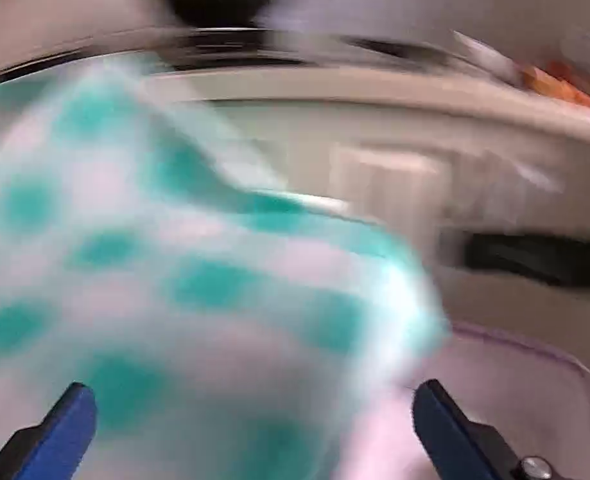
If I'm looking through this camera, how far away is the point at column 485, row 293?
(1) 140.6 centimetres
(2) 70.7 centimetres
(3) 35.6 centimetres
2

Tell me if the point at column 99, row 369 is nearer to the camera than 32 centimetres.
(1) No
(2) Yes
2

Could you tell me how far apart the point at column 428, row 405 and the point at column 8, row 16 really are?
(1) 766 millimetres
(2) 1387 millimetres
2

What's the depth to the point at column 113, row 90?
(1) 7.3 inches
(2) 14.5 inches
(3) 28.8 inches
2

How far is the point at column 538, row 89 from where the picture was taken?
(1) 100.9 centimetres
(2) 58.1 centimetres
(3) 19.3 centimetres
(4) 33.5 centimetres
2

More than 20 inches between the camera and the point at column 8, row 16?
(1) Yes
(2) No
1

